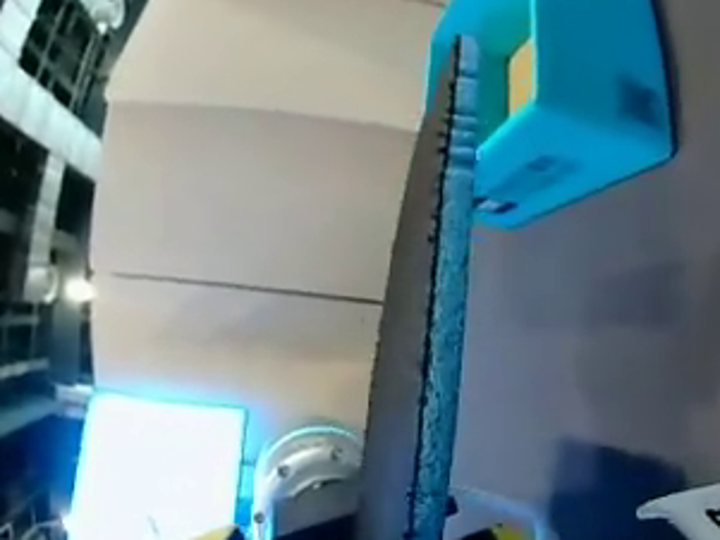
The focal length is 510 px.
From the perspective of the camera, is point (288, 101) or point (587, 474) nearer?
point (587, 474)

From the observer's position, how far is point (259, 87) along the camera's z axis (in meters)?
1.76

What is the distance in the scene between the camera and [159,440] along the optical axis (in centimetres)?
171.8

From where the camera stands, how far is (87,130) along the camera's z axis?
20.699 feet

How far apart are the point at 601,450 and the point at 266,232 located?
1.58m

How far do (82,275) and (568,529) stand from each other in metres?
7.25

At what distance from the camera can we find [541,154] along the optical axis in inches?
16.94

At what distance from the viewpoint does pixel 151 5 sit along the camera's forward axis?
183.7 centimetres

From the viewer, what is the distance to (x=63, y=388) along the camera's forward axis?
251.62 inches

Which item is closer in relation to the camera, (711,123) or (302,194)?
(711,123)

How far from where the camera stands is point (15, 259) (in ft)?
18.53

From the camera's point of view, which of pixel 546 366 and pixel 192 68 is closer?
pixel 546 366

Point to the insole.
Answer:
(415, 428)

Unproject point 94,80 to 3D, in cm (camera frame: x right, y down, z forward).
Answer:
(-368.8, -281.7, 607.4)

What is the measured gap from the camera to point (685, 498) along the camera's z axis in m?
0.12

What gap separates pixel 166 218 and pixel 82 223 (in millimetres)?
5615

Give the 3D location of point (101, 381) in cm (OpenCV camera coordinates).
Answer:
(-108.9, 43.4, 188.1)

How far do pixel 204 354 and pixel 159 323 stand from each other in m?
0.22
